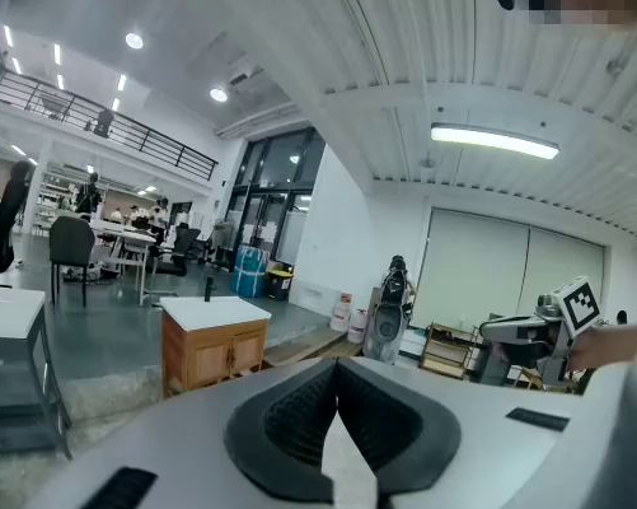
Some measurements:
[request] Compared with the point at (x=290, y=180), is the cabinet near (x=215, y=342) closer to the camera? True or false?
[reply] true
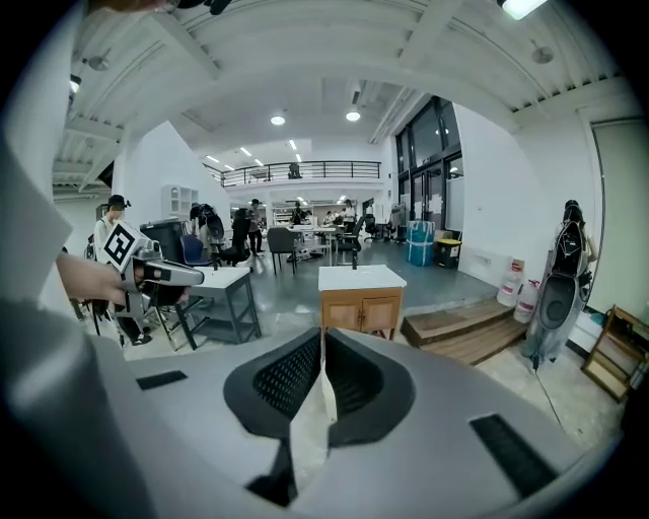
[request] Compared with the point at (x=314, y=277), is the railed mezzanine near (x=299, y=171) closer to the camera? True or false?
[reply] false
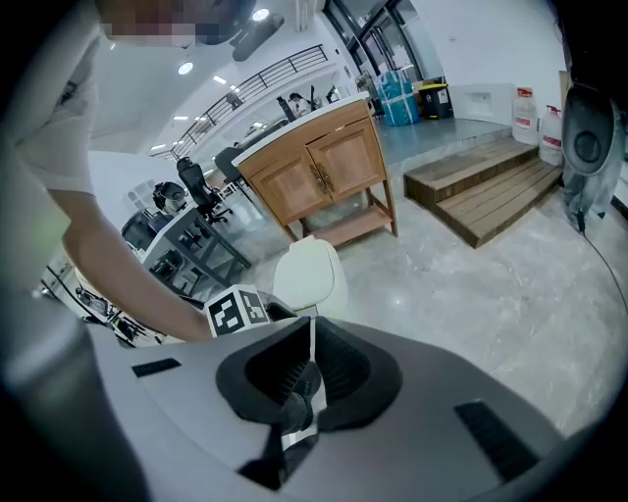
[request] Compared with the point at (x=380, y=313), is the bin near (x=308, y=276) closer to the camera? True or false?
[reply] true
